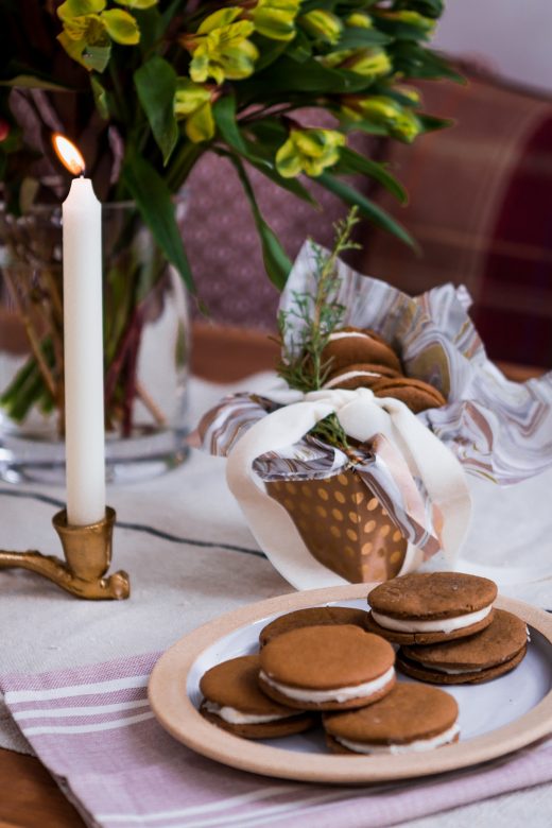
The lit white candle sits 0.893 meters from the camera.
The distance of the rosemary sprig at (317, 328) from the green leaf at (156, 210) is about 0.150 meters.
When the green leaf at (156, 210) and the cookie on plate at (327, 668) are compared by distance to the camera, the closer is the cookie on plate.
